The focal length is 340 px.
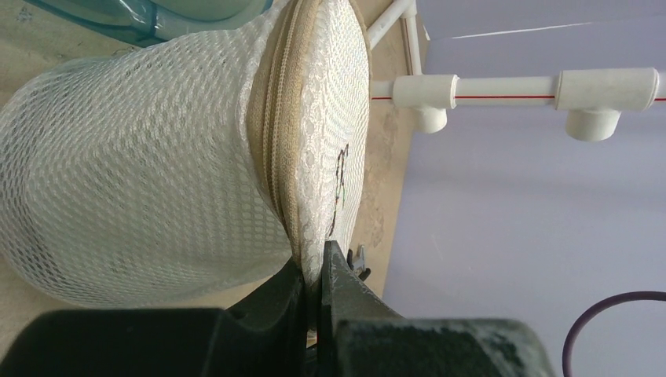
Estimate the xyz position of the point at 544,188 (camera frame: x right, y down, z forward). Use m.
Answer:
(0.429, -0.006, 0.695)

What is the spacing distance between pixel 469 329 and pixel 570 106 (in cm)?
32.4

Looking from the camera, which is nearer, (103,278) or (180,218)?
(180,218)

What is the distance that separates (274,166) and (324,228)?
2.9 centimetres

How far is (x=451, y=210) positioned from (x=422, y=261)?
0.135 metres

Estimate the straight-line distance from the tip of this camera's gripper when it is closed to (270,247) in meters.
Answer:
0.026

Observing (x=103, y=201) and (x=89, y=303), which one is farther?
(x=89, y=303)

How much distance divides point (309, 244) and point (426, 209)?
71.2cm

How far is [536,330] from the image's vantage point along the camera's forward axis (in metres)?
0.640

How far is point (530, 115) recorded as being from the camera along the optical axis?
74.3 centimetres

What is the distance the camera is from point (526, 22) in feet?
2.515

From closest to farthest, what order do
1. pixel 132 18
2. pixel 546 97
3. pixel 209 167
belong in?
pixel 209 167 → pixel 132 18 → pixel 546 97

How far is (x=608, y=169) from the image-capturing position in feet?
2.154

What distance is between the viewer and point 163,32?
160mm

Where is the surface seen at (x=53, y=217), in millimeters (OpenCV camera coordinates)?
(-113, 10, 133)

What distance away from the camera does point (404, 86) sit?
0.348 m

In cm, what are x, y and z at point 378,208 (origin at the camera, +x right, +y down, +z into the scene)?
(8.1, 3.3, 67.4)

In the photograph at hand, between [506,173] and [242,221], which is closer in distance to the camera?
[242,221]

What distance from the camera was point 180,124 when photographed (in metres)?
0.114

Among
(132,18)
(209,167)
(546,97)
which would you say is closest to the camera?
(209,167)

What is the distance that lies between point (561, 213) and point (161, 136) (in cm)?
75.7

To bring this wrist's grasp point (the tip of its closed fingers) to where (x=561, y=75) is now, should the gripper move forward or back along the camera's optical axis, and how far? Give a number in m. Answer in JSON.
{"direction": "forward", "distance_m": 0.133}

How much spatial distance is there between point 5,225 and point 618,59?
0.956m

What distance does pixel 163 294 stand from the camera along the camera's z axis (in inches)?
6.41

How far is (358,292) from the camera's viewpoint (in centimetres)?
8.9

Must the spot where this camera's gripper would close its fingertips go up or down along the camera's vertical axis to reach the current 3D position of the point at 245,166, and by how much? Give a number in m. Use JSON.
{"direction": "up", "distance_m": 0.033}

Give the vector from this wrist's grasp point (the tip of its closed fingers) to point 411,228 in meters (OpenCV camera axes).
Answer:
(0.178, 0.062, 0.641)
